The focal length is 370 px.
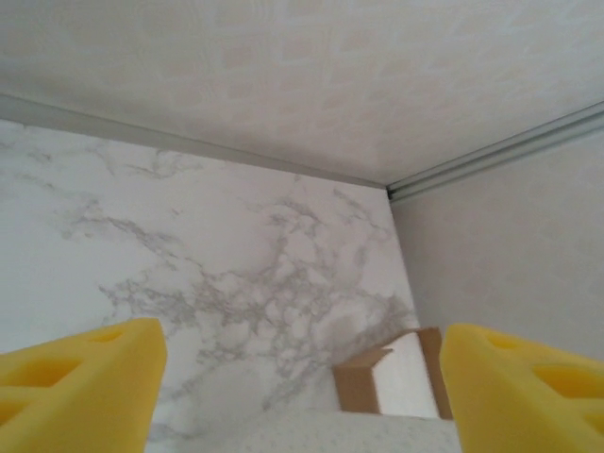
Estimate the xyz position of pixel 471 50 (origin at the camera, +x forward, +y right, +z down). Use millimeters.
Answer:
(331, 154, -158)

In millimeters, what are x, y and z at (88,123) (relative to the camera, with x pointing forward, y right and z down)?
(309, -179, -86)

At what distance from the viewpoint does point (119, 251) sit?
0.300 metres

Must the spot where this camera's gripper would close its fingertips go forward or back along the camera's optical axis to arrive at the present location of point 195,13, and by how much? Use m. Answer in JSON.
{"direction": "forward", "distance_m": 0.141}

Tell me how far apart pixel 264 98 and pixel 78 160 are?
17.0cm

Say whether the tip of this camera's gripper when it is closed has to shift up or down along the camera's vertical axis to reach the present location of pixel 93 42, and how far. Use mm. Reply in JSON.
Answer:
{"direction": "up", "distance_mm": 152}

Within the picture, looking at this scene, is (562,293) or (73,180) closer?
(73,180)

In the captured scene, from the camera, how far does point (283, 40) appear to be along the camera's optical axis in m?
0.276

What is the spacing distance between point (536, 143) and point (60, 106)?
0.638 m

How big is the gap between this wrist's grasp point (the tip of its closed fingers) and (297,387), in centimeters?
34.0

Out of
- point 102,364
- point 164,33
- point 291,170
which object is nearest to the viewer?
point 102,364

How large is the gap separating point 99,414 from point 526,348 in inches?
3.32

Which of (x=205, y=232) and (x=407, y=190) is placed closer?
(x=205, y=232)

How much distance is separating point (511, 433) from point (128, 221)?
0.311 meters

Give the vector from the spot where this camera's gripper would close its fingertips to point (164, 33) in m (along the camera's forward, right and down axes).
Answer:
(0.153, -0.093, -0.159)

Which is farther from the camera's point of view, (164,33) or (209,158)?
(209,158)

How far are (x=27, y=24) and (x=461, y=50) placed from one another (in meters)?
0.330

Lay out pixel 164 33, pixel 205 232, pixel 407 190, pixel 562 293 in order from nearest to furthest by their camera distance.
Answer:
pixel 164 33 < pixel 205 232 < pixel 562 293 < pixel 407 190

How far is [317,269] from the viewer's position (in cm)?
48.3

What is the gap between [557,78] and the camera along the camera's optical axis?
1.367 ft

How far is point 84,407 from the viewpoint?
63mm

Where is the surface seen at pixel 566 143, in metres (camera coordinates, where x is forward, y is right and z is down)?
(0.573, 0.417, -0.127)

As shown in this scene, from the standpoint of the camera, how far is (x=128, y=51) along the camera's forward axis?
259 millimetres

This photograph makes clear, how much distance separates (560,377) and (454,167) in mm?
654

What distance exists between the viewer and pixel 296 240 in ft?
1.536

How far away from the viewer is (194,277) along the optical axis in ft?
1.133

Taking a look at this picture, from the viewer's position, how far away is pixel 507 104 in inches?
18.23
